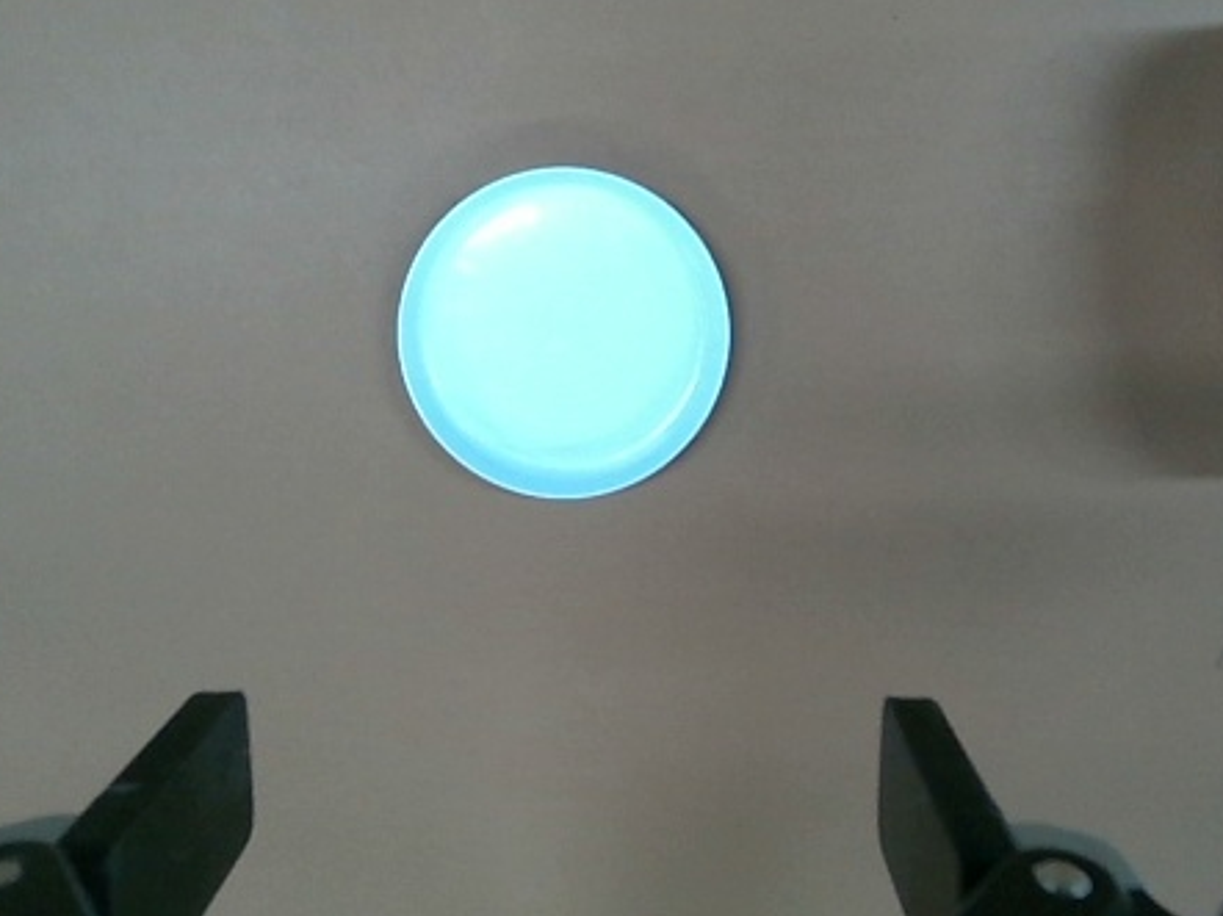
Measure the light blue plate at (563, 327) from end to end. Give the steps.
Actual span ≈ 18.6 cm
Endpoints: (399, 333), (729, 333)
Apparent span = 729 − 399 = 330 px
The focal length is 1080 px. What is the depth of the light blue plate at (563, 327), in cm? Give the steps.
Depth = focal length × actual span ÷ apparent span = 1080 × 18.6 ÷ 330 = 60.9 cm
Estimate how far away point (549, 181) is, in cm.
59.8
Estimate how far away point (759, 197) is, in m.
0.61
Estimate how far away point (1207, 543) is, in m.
0.63
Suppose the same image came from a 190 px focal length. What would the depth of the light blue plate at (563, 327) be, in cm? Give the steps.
Depth = focal length × actual span ÷ apparent span = 190 × 18.6 ÷ 330 = 10.7 cm
